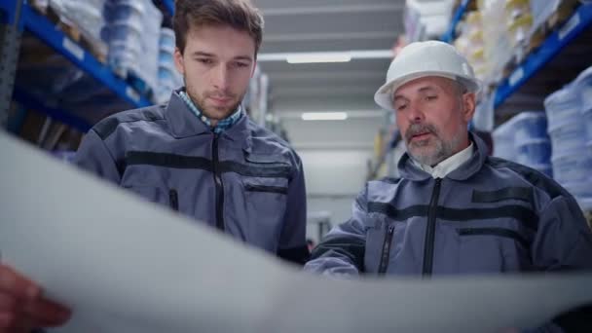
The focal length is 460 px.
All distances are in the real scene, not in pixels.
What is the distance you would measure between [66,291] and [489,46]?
314 centimetres

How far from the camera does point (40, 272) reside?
55 centimetres

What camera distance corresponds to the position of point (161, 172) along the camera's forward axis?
1342 millimetres

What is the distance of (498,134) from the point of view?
2.90 metres

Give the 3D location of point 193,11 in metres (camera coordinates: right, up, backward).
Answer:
(-0.32, 0.48, -1.43)

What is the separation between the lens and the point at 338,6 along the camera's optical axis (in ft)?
21.4

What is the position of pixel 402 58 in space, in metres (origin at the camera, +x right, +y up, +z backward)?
(0.39, 0.40, -1.70)

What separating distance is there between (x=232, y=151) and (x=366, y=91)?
8224 mm

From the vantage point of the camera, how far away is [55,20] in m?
2.02

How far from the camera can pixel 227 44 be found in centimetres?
140

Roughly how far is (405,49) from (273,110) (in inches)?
323

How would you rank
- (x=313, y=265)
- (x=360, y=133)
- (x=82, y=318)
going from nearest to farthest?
(x=82, y=318), (x=313, y=265), (x=360, y=133)

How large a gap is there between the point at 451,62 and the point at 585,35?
0.90 metres

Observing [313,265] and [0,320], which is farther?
[313,265]

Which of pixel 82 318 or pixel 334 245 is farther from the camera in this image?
pixel 334 245

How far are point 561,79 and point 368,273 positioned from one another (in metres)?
2.08

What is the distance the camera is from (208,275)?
0.49 meters

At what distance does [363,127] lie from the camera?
10.5m

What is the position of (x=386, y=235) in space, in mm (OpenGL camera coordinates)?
(275, -210, -1407)

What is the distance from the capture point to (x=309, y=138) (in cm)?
1059

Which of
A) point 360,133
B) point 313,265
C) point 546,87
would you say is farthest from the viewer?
point 360,133

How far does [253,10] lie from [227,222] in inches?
27.6

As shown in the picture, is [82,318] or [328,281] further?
[82,318]
